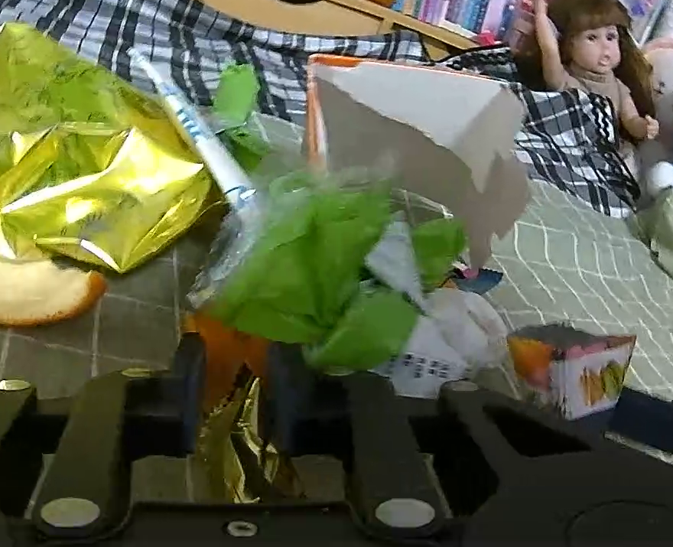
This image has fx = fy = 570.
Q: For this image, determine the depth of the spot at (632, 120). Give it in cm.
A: Around 62.7 centimeters.
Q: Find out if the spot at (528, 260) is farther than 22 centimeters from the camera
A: Yep.
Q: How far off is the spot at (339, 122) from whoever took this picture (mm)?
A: About 243 millimeters.
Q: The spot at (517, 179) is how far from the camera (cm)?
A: I'd say 24.5 centimeters.
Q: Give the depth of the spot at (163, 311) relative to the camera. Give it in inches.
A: That's 8.2 inches.
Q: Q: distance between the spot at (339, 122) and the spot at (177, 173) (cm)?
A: About 8.5 centimeters apart.
